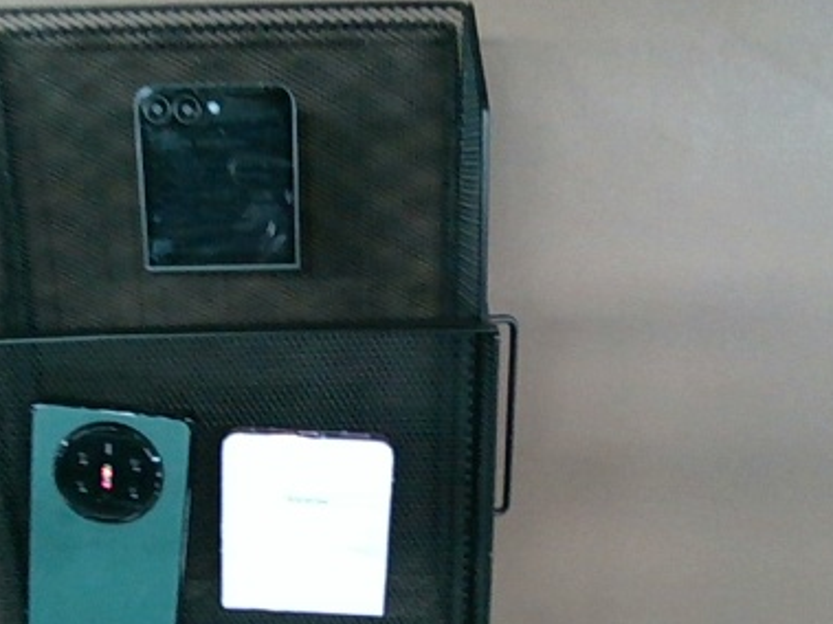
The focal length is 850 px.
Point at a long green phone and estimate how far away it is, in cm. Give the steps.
Pixel: (106, 546)
Edges: (29, 560), (182, 567)
Span in pixels = sqrt((182 - 29)^2 + (567 - 560)^2) = 153 px
Real span: about 7.0 cm
Depth = focal length * real span / span in pixels = 850 * 7.0 / 153 = 38.9 cm
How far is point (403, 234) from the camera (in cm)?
47.7
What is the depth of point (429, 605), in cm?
52.3
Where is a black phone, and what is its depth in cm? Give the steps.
Pixel: (214, 143)
Edges: (214, 83), (219, 268)
Span in pixels = sqrt((219 - 214)^2 + (268 - 83)^2) = 185 px
Real span: about 8.1 cm
Depth = focal length * real span / span in pixels = 850 * 8.1 / 185 = 37.2 cm
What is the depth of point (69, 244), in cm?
47.4
